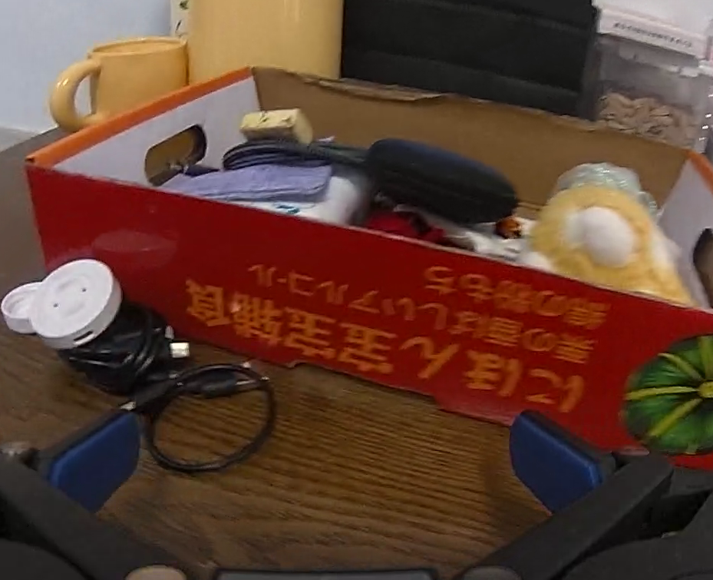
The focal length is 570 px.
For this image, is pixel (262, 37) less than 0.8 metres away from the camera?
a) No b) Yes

b

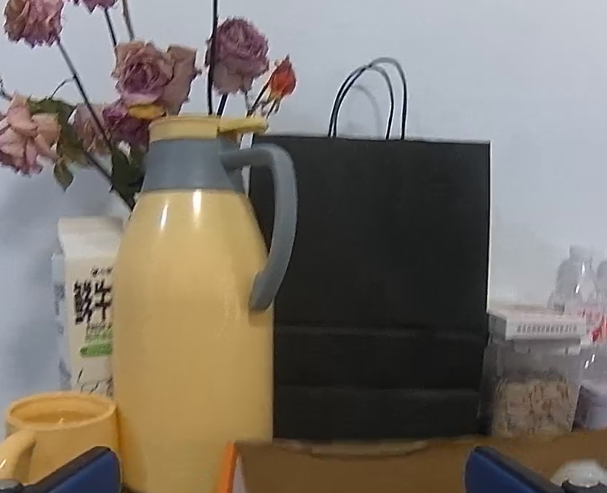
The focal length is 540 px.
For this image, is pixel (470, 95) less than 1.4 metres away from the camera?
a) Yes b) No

a

